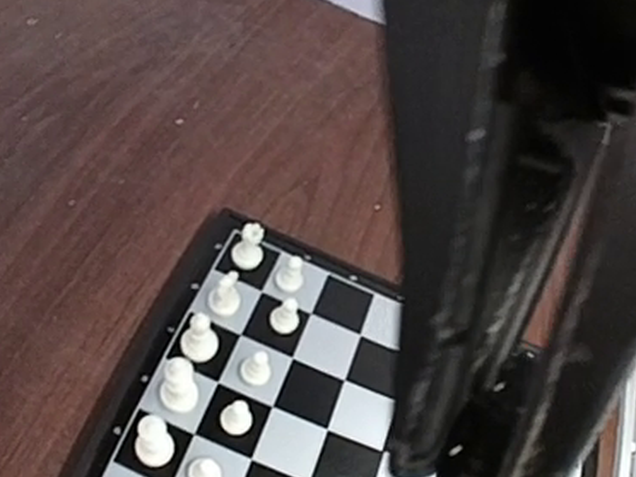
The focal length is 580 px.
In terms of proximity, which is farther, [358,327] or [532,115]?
[358,327]

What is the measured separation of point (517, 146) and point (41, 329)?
1.006 ft

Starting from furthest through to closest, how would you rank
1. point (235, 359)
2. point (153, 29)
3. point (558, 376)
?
point (153, 29)
point (235, 359)
point (558, 376)

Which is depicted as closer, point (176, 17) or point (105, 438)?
point (105, 438)

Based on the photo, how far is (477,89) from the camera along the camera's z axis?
6.2 centimetres

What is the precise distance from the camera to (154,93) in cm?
43.3

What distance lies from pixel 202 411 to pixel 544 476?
0.246 meters

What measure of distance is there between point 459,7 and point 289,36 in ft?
1.592

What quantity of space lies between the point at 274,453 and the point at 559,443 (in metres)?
0.240

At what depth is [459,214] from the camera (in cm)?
6.6

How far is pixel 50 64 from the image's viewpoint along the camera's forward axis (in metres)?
0.425

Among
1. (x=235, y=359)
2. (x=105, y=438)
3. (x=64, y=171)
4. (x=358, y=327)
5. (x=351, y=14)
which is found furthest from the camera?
(x=351, y=14)

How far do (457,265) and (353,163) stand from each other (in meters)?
0.378

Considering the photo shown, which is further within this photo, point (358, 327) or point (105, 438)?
point (358, 327)

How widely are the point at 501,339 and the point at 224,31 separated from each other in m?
0.480

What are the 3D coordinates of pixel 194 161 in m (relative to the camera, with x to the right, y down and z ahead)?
(-0.088, -0.054, 0.402)

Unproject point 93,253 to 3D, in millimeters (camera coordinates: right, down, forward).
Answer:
(-140, 9, 340)

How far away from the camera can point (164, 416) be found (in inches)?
10.93

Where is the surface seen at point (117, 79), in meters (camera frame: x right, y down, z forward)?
(-0.162, -0.126, 0.432)

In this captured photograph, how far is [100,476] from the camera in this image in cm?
25.2

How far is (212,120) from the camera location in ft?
1.412

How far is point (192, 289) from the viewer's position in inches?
12.79

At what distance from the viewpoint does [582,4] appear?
6.5 cm
